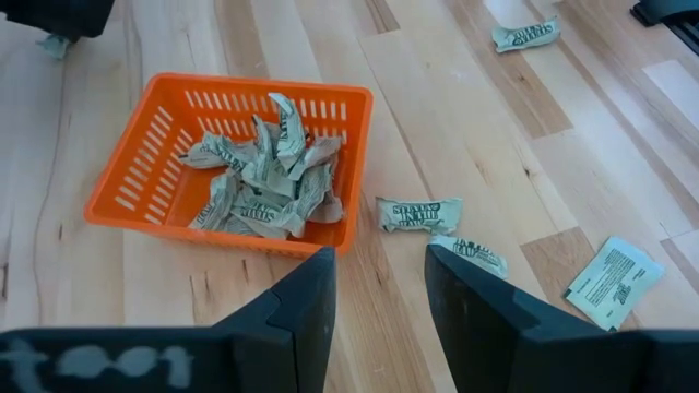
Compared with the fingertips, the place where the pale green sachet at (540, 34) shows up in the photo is higher.
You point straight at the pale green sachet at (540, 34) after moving 16 cm right and 9 cm up.
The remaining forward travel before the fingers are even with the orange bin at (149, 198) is 13 cm.
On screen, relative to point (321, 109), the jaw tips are lower.
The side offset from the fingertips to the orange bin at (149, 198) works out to 15 cm left.
